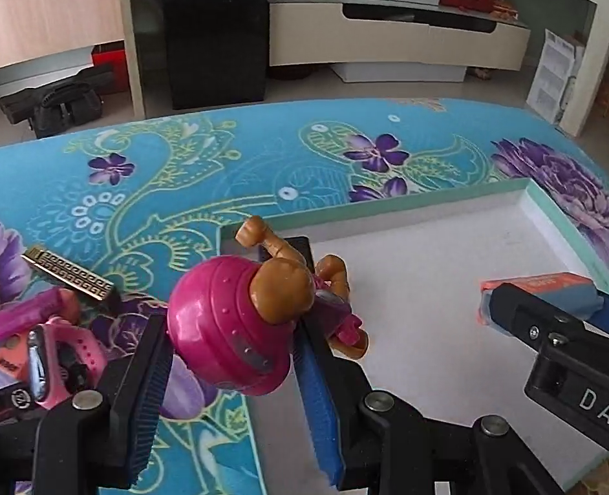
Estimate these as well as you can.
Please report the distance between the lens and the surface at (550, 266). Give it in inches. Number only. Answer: 11.8
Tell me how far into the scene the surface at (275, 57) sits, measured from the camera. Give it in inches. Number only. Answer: 48.8
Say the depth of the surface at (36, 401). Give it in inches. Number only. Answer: 5.9
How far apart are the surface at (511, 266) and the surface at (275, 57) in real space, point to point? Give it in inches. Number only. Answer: 46.6
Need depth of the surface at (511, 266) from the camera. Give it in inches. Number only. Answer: 11.6
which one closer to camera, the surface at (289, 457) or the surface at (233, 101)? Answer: surface at (289, 457)
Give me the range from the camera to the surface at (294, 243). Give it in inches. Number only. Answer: 9.2
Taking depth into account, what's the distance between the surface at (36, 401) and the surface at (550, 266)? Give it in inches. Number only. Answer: 14.9
